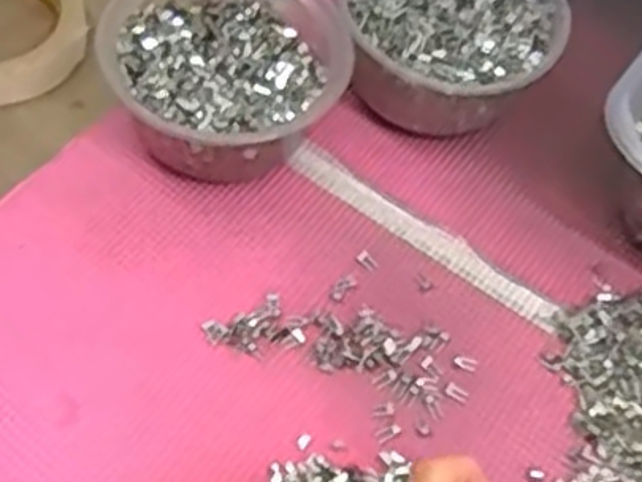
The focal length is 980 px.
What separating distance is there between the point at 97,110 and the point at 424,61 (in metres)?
0.169

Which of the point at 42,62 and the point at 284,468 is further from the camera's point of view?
the point at 42,62

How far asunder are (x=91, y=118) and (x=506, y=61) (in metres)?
0.210

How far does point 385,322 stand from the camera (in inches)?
17.53

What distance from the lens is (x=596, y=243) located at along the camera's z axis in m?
0.485

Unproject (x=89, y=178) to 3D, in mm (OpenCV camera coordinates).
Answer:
(-113, -30, 470)

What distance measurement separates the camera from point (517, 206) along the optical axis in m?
0.497

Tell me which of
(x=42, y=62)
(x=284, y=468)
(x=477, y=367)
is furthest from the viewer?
(x=42, y=62)

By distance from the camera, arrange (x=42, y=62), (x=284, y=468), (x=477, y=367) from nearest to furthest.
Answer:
(x=284, y=468) → (x=477, y=367) → (x=42, y=62)

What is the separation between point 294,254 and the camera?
462mm

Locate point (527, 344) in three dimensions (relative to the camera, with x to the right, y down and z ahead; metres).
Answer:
(0.094, 0.048, 0.452)

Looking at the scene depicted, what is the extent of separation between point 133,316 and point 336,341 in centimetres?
9.1

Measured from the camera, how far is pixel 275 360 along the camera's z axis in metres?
0.431

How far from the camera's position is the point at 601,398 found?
43.6 cm

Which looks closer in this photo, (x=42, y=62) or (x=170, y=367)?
(x=170, y=367)

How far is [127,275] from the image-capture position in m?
0.441

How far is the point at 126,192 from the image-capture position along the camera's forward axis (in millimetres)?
468

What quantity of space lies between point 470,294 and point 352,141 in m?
0.100

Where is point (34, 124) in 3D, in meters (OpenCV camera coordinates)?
(-0.147, -0.060, 0.493)

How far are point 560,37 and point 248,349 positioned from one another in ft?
0.709

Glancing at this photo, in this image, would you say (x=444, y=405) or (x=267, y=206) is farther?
(x=267, y=206)

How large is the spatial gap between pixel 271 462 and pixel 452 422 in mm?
81

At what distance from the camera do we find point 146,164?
1.561 feet
